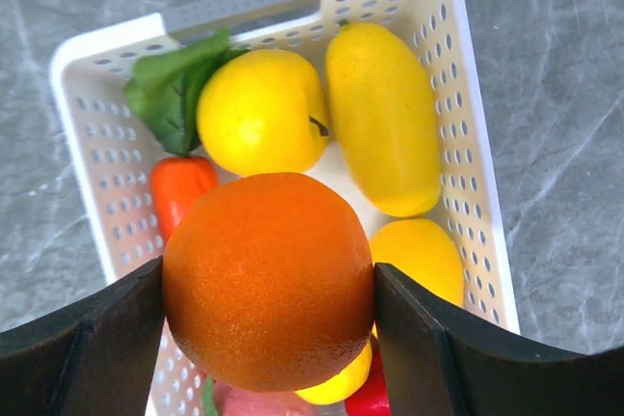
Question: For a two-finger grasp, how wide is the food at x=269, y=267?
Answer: about 6.5 centimeters

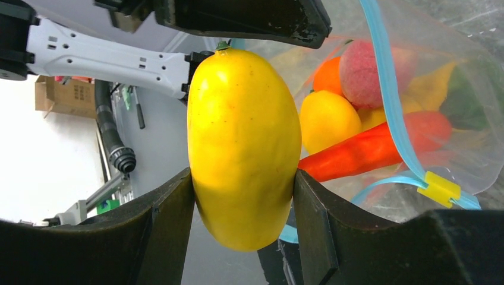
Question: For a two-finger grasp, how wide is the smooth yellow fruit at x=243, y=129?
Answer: about 5.4 centimeters

